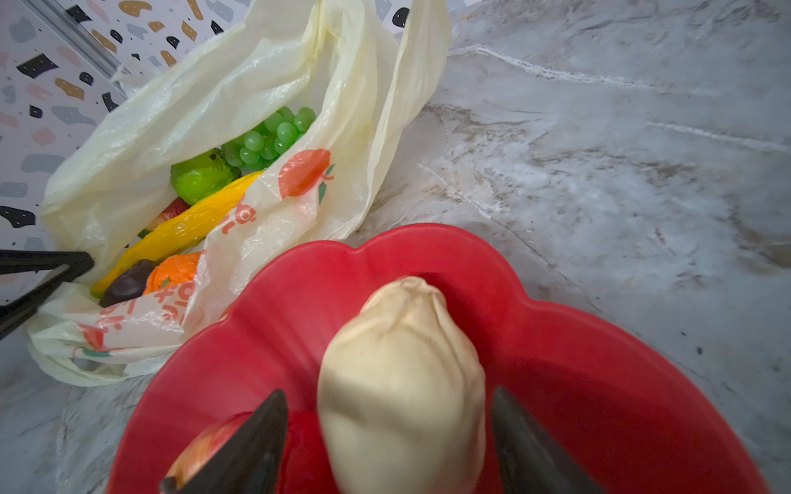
(1) After going 41 cm forward, am I still short of the green fruit located at <204, 173>?
Solution: nope
(2) Report the depth value at the red plate located at <622, 408>. In cm, please. Number only.
Solution: 9.0
(3) How far is the green fruit located at <204, 173> from the tool's pointing line, up or down, in the wrist camera image (cm)? Number only. Use signs: + is down.
Solution: -2.0
(4) Figure out whether the green fruit located at <204, 173> lies left or right of the hand.
Solution: left
(5) Relative to my fingertips, how far to the side is the red plate located at <622, 408> (cm)? Number only. Positive means right.
Solution: 7.5
